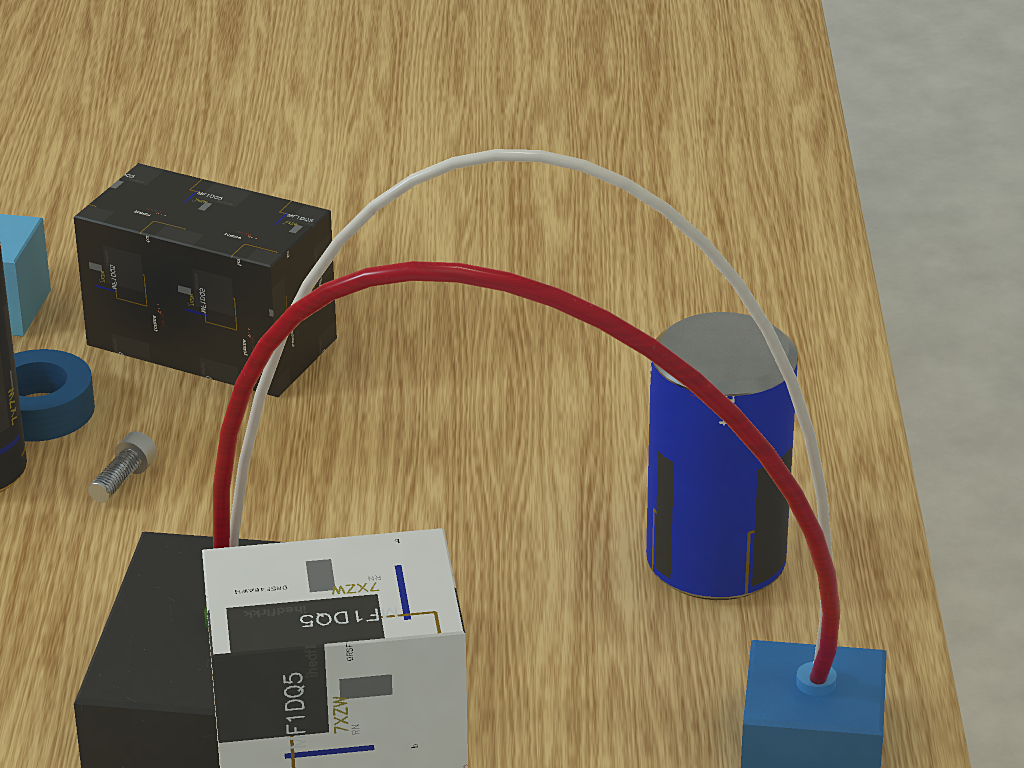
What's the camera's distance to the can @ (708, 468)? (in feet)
around 4.3 ft
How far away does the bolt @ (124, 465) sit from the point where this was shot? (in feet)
around 4.6 ft
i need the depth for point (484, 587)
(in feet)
around 4.4 ft
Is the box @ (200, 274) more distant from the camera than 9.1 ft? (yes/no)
no
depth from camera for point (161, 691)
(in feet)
around 4.0 ft
